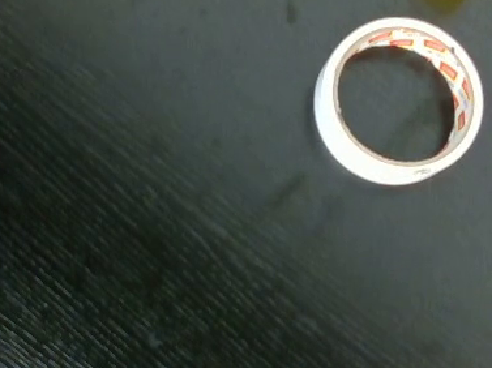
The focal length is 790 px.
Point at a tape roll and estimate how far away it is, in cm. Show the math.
Position in the image: (405, 33)
Edge pixels: (323, 137), (472, 63)
Apparent size = √((472 − 323)² + (137 − 63)²) = 166 px
Real size ≈ 9.8 cm
Distance from the camera = focal length × real size / apparent size = 790 × 9.8 / 166 = 46.6 cm
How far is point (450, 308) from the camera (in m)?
0.457
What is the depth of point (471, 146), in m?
0.474
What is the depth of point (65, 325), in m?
0.426
